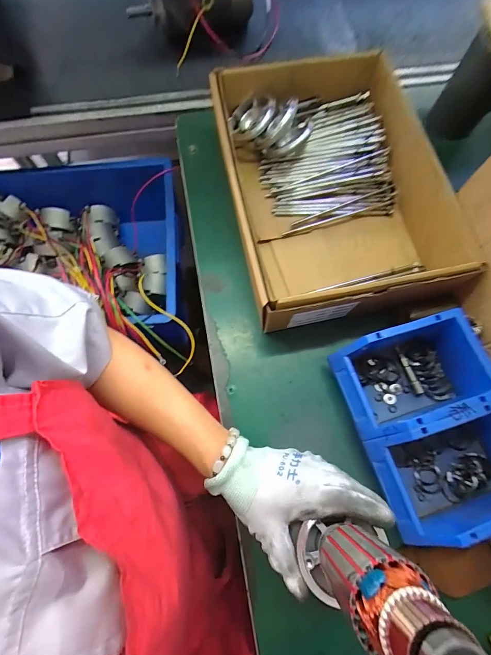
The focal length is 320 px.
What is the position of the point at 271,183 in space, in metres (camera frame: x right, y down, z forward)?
(0.040, -0.217, 0.489)

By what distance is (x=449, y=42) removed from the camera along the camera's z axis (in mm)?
644

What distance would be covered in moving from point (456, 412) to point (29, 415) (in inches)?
14.82

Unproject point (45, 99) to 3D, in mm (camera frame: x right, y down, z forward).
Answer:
(-347, -396, 567)

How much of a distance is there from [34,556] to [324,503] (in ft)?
0.711

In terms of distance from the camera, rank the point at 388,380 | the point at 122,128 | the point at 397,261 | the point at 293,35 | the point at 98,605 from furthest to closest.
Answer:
the point at 293,35
the point at 122,128
the point at 397,261
the point at 388,380
the point at 98,605

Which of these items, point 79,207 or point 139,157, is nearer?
point 139,157

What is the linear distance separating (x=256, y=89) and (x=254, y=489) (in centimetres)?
54.7

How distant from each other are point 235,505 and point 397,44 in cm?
86.6

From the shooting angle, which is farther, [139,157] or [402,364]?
[139,157]

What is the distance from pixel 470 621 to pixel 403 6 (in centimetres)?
106.9

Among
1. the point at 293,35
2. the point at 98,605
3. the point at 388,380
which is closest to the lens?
the point at 98,605

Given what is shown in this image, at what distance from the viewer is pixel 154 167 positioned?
0.658 m

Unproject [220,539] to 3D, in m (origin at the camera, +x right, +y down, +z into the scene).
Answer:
(-0.031, 0.264, 0.402)

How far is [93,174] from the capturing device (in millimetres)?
672

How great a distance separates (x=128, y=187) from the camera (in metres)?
0.694

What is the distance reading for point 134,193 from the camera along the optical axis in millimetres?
709

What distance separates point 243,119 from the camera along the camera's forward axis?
1.655ft

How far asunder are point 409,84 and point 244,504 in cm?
78.6

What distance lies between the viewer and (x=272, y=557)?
0.289m

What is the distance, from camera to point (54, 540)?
18.5 centimetres

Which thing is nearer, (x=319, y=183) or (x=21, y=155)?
(x=319, y=183)

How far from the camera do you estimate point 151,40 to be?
2.082 ft
